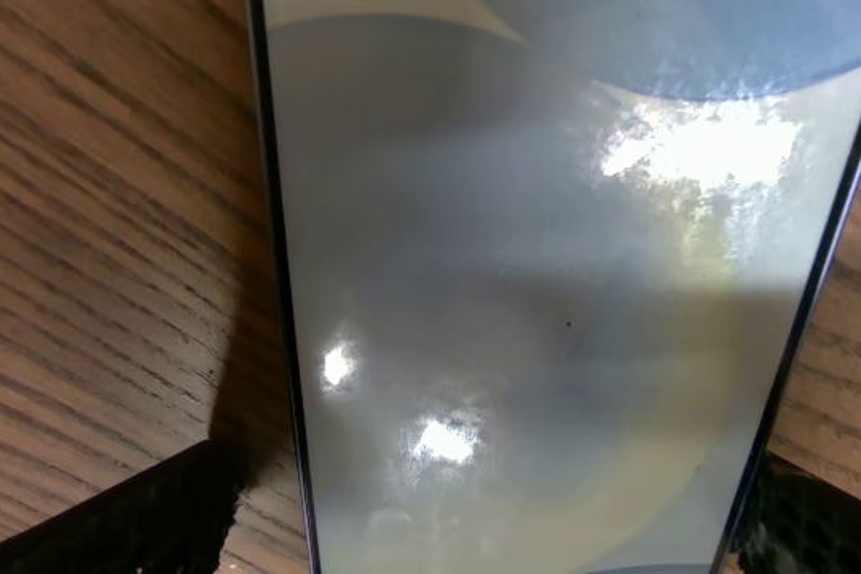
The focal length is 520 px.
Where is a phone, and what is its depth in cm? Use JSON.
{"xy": [566, 166], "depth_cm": 7.3}
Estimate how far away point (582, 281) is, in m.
0.080
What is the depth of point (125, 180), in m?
0.076
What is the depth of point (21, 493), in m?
0.101
